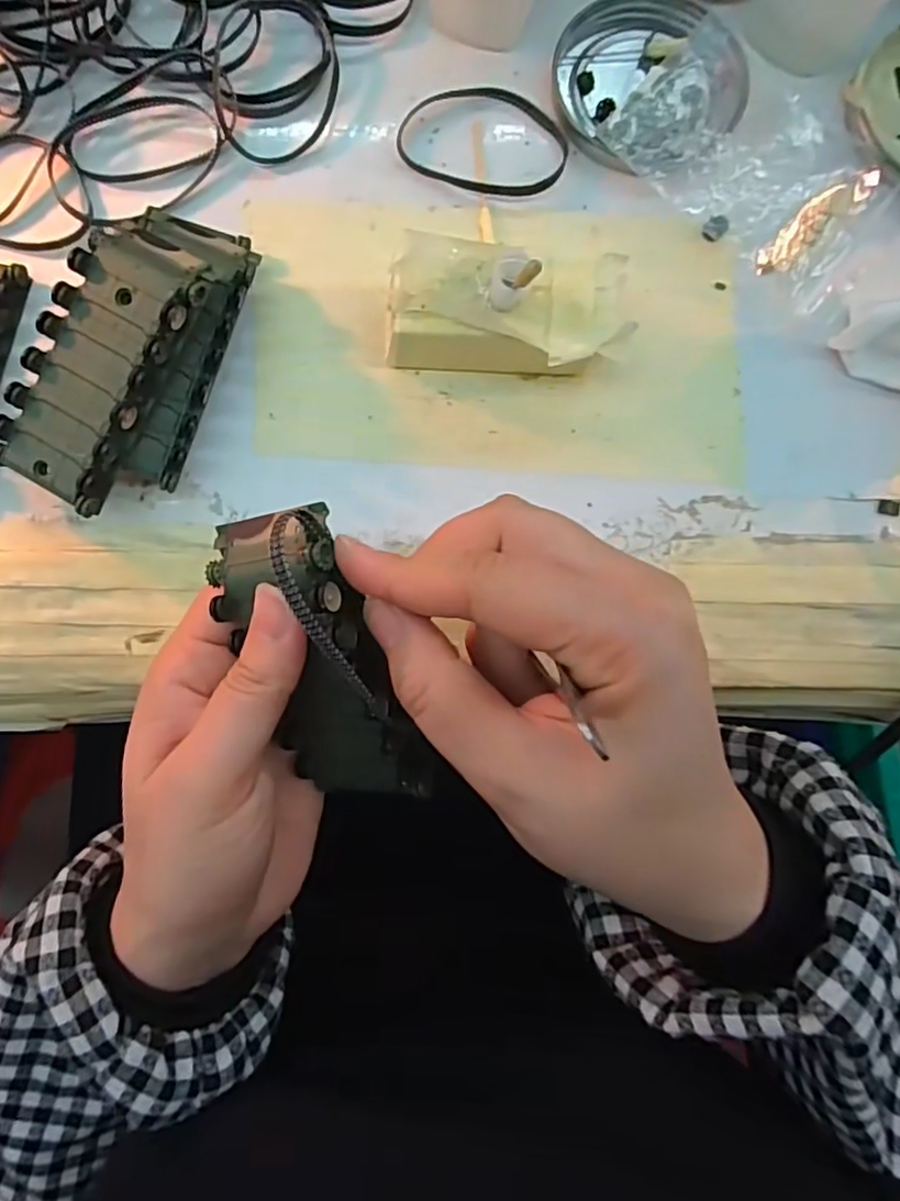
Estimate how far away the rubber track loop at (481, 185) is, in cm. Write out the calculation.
Opposite edges: (406, 114), (566, 167)
Real span ~ 7.0 cm
Span in pixels = sqrt((566 - 406)**2 + (167 - 114)**2) = 169 px
Focal length ~ 660 px
Distance from the camera = focal length * real span / span in pixels = 660 * 7.0 / 169 = 27.3 cm
